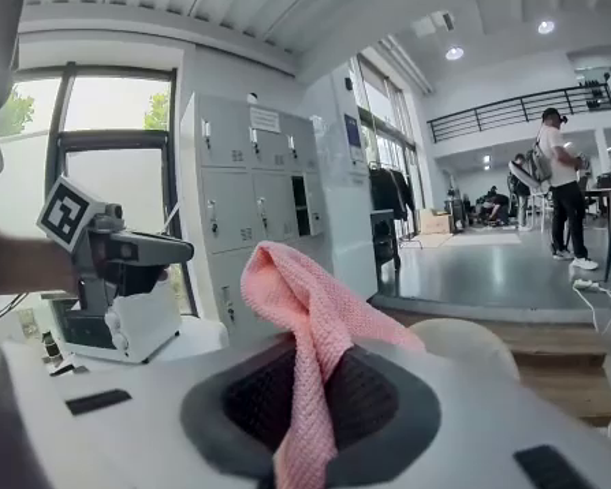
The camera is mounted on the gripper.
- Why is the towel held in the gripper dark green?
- It is pink, not dark green.
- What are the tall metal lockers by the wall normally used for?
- Storing personal belongings
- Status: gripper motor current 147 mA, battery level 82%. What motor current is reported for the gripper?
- The reported gripper motor current is 147 mA.
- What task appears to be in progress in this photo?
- The gripper appears to be handling a piece of fabric.
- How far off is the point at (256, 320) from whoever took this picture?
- Roughly 3.7 feet.
